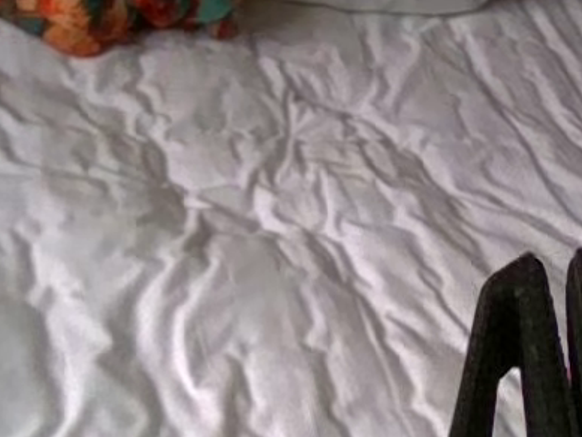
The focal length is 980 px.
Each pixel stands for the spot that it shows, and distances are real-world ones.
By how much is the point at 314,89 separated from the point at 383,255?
24.3 centimetres

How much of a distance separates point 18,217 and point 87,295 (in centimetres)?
9.2

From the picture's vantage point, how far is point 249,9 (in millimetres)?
1082

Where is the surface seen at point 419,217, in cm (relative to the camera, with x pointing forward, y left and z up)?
(87.5, -11.8, 0.1)

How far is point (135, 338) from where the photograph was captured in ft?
2.336

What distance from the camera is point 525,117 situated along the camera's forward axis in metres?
1.037

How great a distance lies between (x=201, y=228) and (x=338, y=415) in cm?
20.9

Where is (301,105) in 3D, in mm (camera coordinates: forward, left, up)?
(979, -14, 109)

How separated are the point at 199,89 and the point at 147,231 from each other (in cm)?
21.3

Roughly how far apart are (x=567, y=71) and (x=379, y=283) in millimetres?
473

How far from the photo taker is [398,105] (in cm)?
101.1

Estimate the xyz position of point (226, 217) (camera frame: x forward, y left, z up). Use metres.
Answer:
(0.832, 0.051, -0.001)

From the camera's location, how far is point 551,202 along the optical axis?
3.054 ft

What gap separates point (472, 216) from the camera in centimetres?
89.2

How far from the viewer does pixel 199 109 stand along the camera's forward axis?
0.939 m

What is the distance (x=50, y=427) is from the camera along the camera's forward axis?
0.640 meters

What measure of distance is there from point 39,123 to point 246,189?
17.7cm

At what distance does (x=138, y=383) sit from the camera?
68.1 cm
